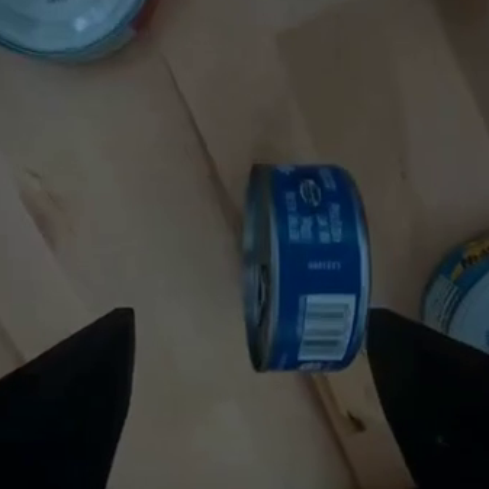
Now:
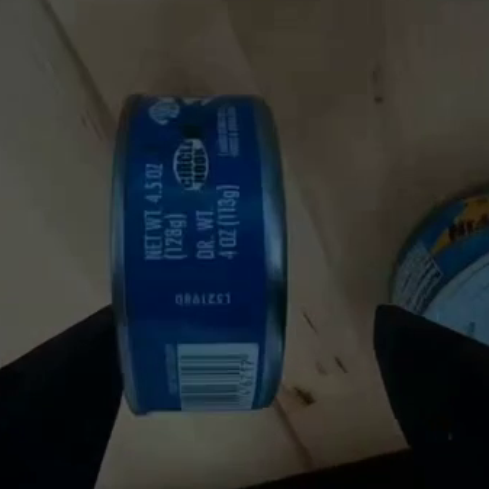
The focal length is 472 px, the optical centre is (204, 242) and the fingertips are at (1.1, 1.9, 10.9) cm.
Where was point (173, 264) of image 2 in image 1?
[306, 246]
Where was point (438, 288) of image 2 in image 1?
[459, 300]
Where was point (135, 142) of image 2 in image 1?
[276, 182]
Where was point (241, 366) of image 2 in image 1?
[344, 312]
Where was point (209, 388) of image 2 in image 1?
[322, 331]
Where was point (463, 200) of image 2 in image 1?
[468, 244]
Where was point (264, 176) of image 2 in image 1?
[353, 200]
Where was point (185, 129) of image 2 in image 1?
[302, 176]
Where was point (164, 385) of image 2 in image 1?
[294, 329]
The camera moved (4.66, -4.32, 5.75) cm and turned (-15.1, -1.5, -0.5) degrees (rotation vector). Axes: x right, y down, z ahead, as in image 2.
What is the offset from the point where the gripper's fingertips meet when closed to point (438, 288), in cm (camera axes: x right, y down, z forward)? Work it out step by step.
Match in image 1: (459, 300)
Lens distortion: small
With the camera's turn undone = (459, 300) rotated by (15.1, 1.5, 0.5) degrees = (476, 177)
Parallax in y = 177 − 288 = -111 px
Pixels from centre = 177 − 242 = -65 px
Depth = (focal length × move down − pixels from centre × move ahead) / parallax = (472 × (-4.32) − (-65) × 5.75) / (-111) = (-2039.04 − (-373.75)) / (-111) = -1665.29 / (-111) = 15.0 cm
Right of the camera = (x − centre x) × depth / focal length = (438 − 204) × 15.0 / 472 = 7.4 cm
Down from the camera = (y − centre y) × depth / focal length = (288 − 242) × 15.0 / 472 = 1.5 cm
From the fingertips = (right, down, depth) − fingertips = (7.4, 1.5, 15.0) − (1.1, 1.9, 10.9) = (6.3, -0.4, 4.1) cm
Is that point where the fingertips would close? no
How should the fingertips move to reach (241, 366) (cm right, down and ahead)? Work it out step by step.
Match in image 1: (344, 312)
Lens distortion: small
With the camera's turn undone = (344, 312) rotated by (15.1, 1.5, 0.5) degrees = (357, 188)
Parallax in y = 188 − 366 = -178 px
Pixels from centre = 188 − 242 = -54 px
Depth = (focal length × move down − pixels from centre × move ahead) / parallax = (472 × (-4.32) − (-54) × 5.75) / (-178) = (-2039.04 − (-310.5)) / (-178) = -1728.54 / (-178) = 9.7 cm
Right of the camera = (x − centre x) × depth / focal length = (241 − 204) × 9.7 / 472 = 0.8 cm
Down from the camera = (y − centre y) × depth / focal length = (366 − 242) × 9.7 / 472 = 2.5 cm
From the fingertips = (right, down, depth) − fingertips = (0.8, 2.5, 9.7) − (1.1, 1.9, 10.9) = (-0.3, 0.6, -1.2) cm
Is that point where the fingertips would close? yes
